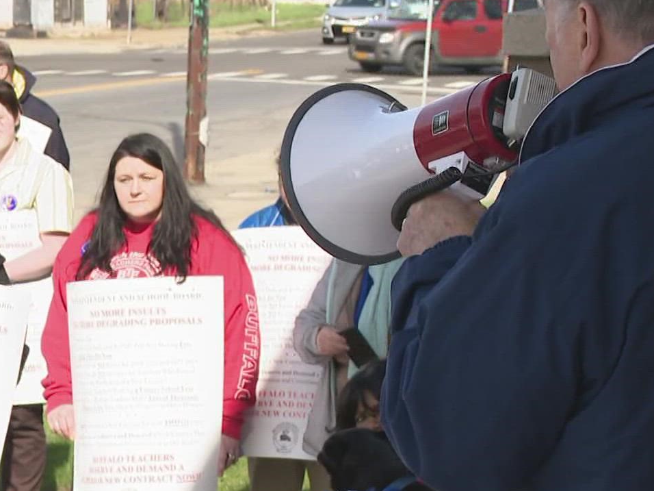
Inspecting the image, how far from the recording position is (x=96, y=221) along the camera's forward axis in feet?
17.6

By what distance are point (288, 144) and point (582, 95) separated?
31.9 inches

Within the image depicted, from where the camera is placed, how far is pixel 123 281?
509cm

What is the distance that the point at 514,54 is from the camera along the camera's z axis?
15.7 feet

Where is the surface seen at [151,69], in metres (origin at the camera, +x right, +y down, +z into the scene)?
(-3.81, -3.83, 33.35)

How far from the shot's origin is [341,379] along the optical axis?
539 centimetres

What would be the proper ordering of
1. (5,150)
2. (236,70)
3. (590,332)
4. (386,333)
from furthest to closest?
(236,70) → (5,150) → (386,333) → (590,332)

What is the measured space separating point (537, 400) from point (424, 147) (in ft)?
1.94

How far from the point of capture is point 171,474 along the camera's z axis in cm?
505

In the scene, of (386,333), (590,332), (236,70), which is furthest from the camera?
(236,70)

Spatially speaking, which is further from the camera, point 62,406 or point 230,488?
point 230,488

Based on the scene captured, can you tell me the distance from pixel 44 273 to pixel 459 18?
26062 mm

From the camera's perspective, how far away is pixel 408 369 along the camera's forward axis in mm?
2015

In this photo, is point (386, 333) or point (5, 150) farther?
point (5, 150)

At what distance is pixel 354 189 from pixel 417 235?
0.27 meters

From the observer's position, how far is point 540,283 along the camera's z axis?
187cm

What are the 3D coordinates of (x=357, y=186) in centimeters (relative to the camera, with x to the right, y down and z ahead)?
(5, -10, 250)

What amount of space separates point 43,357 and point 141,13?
2119 inches

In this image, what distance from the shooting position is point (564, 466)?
6.33 ft

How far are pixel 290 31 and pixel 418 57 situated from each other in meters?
22.8

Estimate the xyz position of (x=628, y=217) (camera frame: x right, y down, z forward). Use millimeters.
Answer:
(373, -34, 1861)

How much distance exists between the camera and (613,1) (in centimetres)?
197
